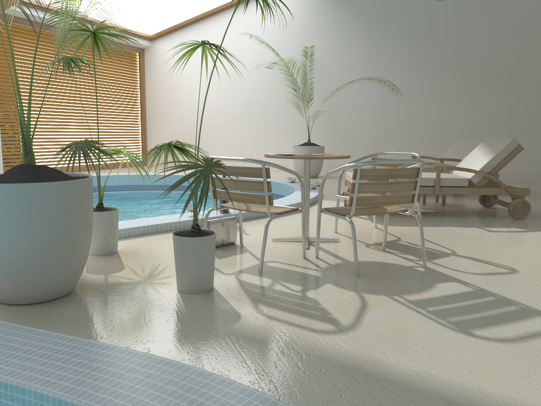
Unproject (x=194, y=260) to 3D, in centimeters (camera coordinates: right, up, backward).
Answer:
(-42, -32, -258)

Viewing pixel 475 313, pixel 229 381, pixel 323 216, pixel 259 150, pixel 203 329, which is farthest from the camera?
pixel 259 150

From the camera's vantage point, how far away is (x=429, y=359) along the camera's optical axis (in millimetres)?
1879

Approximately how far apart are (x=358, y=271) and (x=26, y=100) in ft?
28.7

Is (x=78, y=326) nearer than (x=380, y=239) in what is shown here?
Yes

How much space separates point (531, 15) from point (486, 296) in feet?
25.8

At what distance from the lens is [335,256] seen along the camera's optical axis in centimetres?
345

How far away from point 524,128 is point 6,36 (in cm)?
988

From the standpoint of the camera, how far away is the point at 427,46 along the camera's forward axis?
926 centimetres

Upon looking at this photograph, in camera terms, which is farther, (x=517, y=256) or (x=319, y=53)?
(x=319, y=53)

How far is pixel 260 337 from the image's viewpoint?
2.06m

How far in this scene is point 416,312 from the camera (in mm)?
2375

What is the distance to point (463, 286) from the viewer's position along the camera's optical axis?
2788 mm

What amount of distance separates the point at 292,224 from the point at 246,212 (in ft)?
1.76

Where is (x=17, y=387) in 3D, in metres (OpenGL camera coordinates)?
(-0.82, -0.60, -1.52)

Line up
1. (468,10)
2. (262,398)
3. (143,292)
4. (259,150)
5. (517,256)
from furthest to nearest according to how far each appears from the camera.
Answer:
(259,150), (468,10), (517,256), (143,292), (262,398)

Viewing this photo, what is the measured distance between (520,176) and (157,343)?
8.72 metres

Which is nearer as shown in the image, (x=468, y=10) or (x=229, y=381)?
(x=229, y=381)

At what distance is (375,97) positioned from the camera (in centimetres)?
981

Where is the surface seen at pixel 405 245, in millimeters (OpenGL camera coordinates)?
(1094, -345, -3798)

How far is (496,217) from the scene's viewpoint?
16.9 ft

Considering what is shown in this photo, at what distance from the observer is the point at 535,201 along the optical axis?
6379mm

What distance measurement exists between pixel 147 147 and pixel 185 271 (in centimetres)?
1035
